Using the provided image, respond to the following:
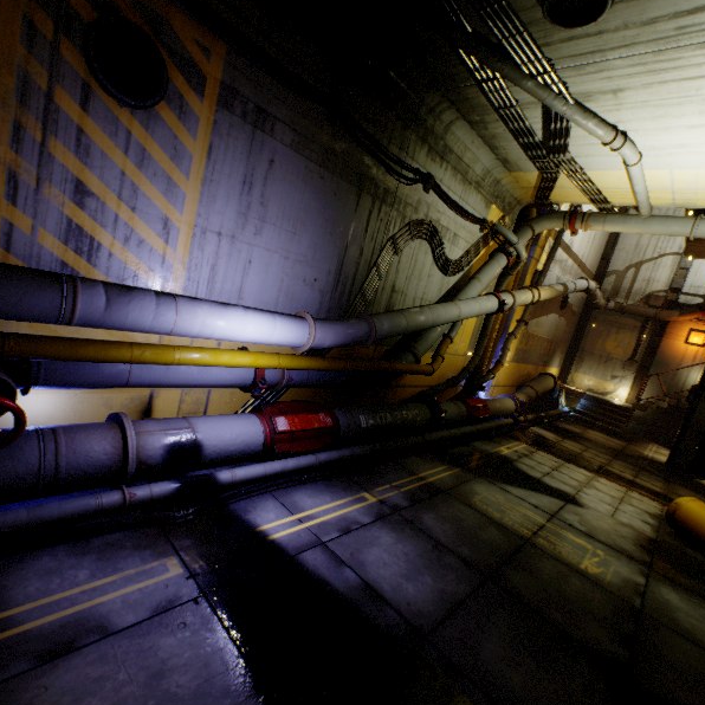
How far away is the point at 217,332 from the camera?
4751mm

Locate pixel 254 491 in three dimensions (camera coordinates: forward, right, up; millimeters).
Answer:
(5177, -1335, -1909)

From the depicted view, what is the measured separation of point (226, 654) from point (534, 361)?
17782 mm

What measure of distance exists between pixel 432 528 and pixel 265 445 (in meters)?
2.75

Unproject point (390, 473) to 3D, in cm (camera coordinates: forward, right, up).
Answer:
(690, 71, -223)

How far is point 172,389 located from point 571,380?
21816 millimetres

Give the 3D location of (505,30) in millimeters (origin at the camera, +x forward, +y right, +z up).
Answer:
(5367, 2151, 4513)

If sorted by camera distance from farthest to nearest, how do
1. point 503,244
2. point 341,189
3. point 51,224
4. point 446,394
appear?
1. point 446,394
2. point 503,244
3. point 341,189
4. point 51,224

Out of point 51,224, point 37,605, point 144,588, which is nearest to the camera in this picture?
point 37,605

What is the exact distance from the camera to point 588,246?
18.5 m

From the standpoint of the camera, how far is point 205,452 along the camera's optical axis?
502 centimetres

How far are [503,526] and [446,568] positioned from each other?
1884mm

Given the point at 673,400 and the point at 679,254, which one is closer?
the point at 673,400

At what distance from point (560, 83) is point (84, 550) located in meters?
8.88

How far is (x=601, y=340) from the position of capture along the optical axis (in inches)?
808

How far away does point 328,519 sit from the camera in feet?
16.5

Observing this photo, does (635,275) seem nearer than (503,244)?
No

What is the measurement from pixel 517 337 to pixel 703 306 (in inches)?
394

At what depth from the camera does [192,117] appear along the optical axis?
4.97 metres

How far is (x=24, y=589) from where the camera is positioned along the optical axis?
10.1 ft

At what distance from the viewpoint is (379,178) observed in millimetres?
7531

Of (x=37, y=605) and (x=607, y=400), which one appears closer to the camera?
(x=37, y=605)

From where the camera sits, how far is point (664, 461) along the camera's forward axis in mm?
13791
